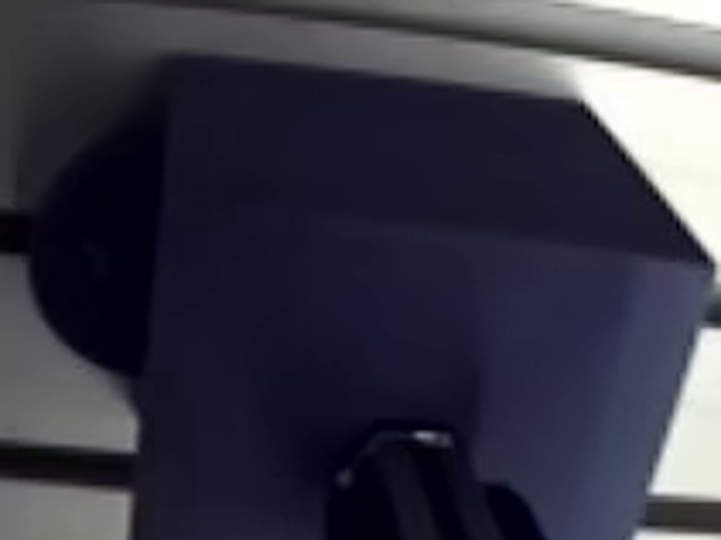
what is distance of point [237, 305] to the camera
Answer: 17 cm
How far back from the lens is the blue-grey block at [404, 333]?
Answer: 17 cm
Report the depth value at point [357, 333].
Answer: 17 cm
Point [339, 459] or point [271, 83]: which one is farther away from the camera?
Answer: point [271, 83]
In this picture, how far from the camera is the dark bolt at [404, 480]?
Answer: 17 cm
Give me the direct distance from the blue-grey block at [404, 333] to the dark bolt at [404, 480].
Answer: 2 cm
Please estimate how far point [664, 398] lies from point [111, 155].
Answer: 10 cm
